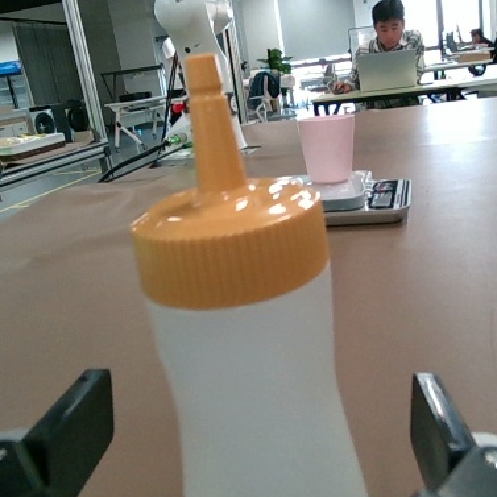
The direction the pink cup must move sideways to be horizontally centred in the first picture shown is left.
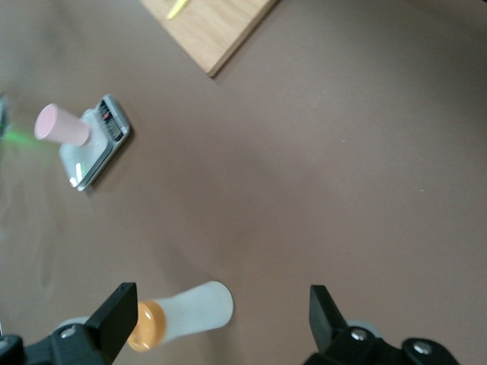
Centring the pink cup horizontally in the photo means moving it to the right.
